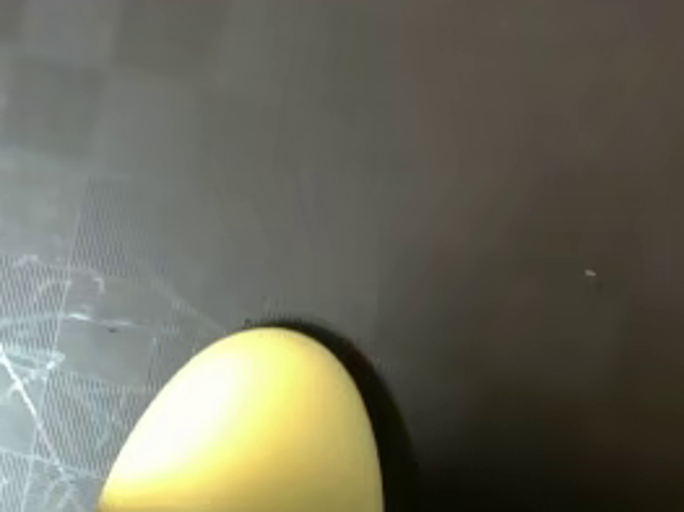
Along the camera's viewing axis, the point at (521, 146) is 10 cm out.
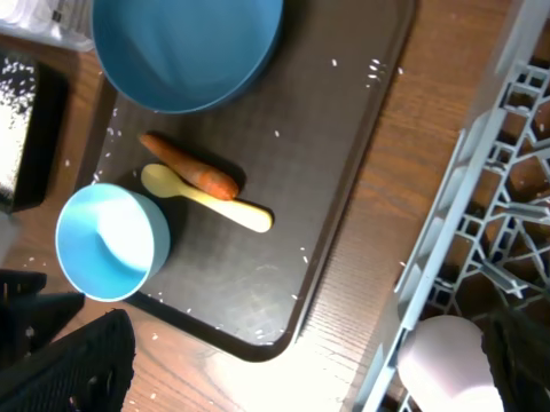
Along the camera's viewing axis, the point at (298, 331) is 37 cm out.
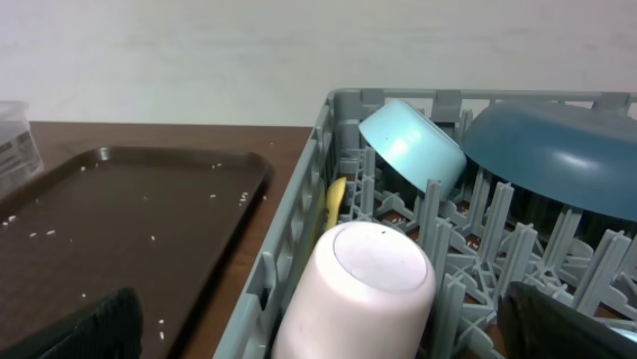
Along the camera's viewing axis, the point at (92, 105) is 67 cm out.
